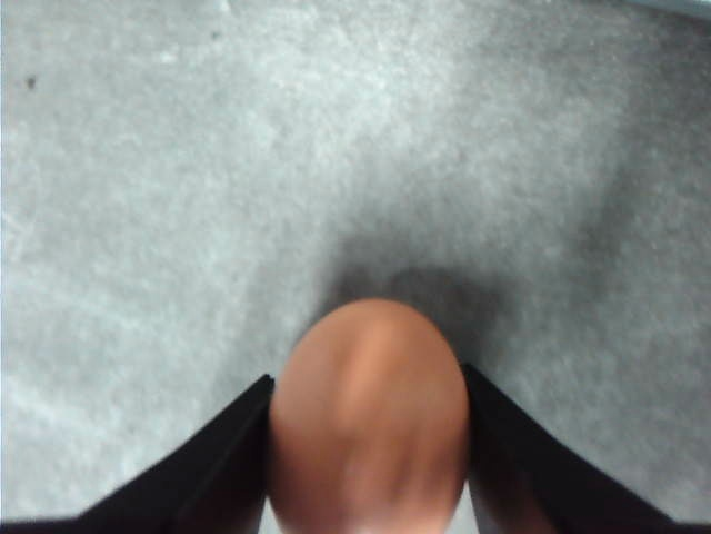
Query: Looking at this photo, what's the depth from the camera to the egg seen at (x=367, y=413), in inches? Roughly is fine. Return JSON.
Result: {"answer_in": 3}
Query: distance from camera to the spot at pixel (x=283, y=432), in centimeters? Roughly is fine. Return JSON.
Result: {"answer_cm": 9}
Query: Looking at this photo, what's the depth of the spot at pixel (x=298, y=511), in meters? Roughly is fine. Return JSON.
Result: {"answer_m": 0.09}
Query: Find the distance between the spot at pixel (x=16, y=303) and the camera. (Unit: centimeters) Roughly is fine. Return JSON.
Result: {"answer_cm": 15}
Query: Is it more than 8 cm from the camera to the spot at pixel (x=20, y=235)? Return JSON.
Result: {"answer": true}
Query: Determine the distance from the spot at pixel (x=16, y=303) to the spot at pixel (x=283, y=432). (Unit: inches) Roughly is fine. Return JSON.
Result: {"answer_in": 4}
